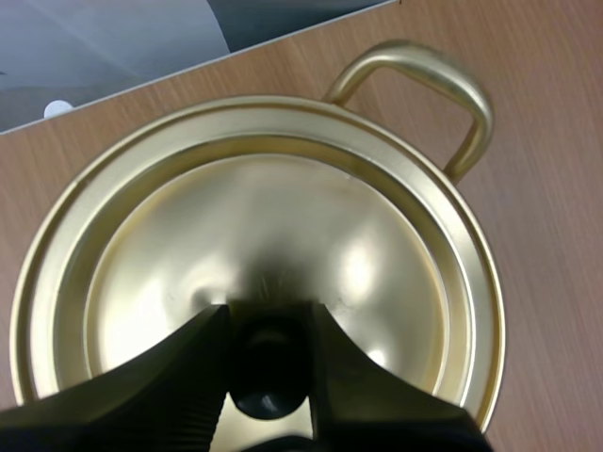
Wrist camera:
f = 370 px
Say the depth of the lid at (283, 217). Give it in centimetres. Roughly 13.6 cm.
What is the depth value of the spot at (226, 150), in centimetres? Roughly 12.9 cm.
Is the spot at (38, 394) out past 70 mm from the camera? Yes.
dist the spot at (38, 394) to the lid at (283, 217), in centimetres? Roughly 10.3 cm.
